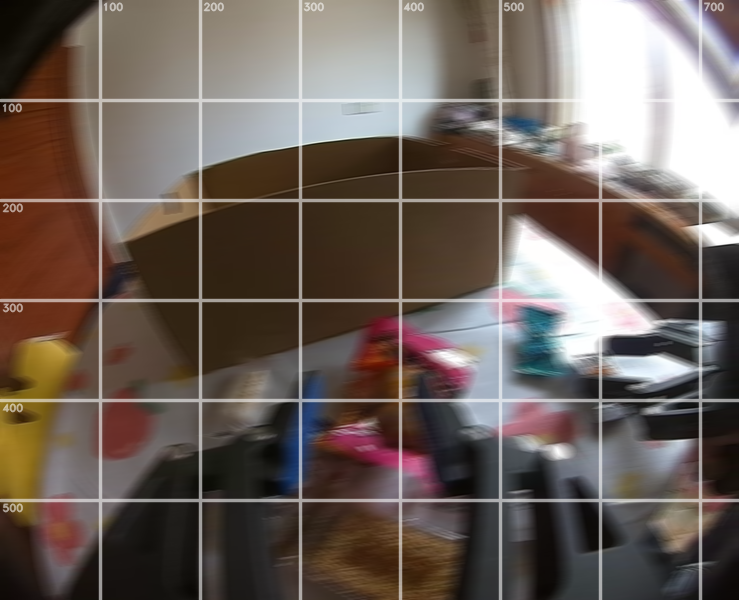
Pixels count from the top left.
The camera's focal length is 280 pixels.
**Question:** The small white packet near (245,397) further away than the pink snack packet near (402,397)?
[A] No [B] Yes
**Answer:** B

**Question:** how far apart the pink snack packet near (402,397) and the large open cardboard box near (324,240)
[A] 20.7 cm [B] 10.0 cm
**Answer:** B

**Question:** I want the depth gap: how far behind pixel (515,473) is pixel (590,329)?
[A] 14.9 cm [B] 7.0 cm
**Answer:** A

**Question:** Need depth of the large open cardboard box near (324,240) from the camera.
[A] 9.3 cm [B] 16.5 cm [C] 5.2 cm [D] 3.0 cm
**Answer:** B

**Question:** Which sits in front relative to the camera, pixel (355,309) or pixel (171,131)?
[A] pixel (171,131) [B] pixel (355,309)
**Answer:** B

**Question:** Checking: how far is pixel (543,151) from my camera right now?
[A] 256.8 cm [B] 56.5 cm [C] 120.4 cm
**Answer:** C

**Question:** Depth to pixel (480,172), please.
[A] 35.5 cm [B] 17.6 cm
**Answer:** B

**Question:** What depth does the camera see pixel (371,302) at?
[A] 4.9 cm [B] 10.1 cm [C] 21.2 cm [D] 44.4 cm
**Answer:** C

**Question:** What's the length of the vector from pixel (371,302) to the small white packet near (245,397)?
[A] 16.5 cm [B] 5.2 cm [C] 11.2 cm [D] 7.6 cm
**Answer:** C

